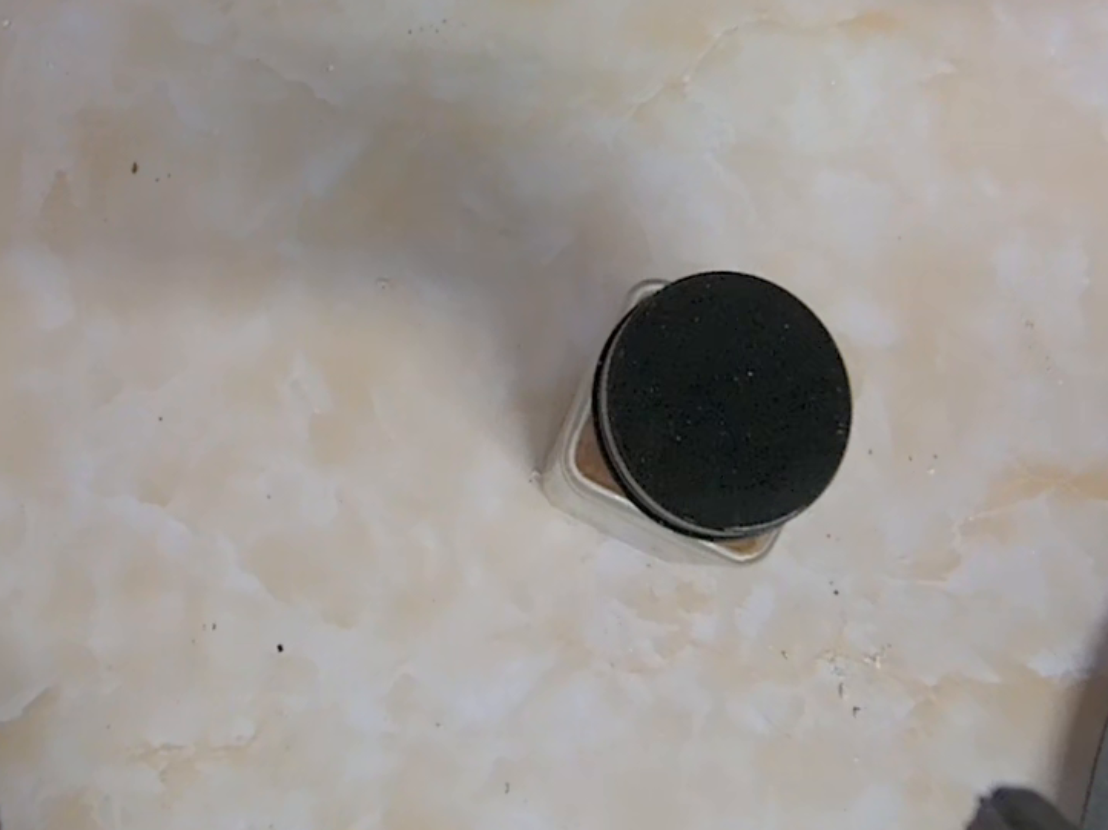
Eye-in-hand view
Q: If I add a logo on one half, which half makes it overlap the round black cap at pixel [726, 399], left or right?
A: Right.
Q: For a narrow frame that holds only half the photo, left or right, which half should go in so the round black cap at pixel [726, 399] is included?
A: Right.
